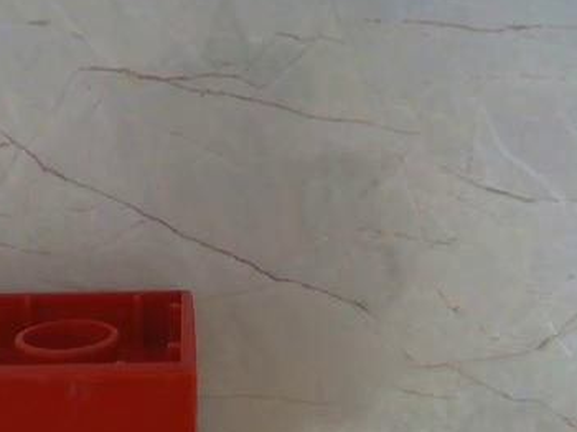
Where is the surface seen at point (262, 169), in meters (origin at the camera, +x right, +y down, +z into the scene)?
(-0.004, -0.007, 0.097)

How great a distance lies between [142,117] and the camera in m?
0.094

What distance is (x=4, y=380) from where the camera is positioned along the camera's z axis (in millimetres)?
60

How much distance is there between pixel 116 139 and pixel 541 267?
67 millimetres

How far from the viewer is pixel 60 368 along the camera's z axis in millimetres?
62

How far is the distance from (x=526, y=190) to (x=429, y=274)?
0.060 feet

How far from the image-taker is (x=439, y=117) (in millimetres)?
99

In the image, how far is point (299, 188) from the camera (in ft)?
0.322

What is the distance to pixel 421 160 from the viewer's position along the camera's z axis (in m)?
0.100

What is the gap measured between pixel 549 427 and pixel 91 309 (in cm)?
7.5

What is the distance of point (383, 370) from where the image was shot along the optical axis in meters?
0.103

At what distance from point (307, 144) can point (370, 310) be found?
1.07 inches

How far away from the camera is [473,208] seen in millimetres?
102

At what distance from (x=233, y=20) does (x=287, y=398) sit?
0.188 ft

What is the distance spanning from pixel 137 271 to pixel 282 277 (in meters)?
0.022

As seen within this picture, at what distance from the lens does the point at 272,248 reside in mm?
99

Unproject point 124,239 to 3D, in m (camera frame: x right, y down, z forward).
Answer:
(-0.025, 0.004, 0.096)

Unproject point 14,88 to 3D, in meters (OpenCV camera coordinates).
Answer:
(-0.040, -0.019, 0.091)
